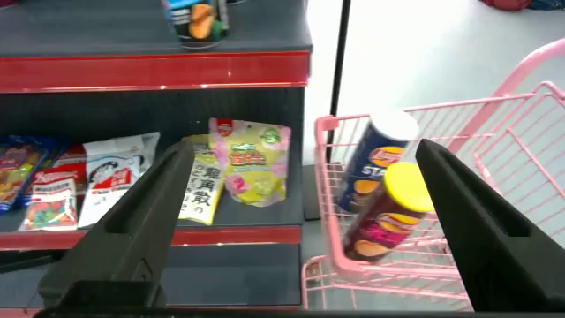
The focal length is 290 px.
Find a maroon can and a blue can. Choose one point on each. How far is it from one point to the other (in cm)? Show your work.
Maroon can: at (401, 204), depth ≈ 32.1 cm
Blue can: at (391, 131), depth ≈ 40.7 cm
Difference in the image plane ≈ 9.3 cm
Depth difference = 40.7 − 32.1 = 8.6 cm
Straight-line distance = √(difference in the image plane² + depth difference²) = √(9.3² + 8.6²) = 12.7 cm
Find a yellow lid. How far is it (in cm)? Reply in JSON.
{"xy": [404, 184], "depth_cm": 33.0}
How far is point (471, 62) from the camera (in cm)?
203.6
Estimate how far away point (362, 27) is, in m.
2.310
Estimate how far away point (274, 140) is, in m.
0.571
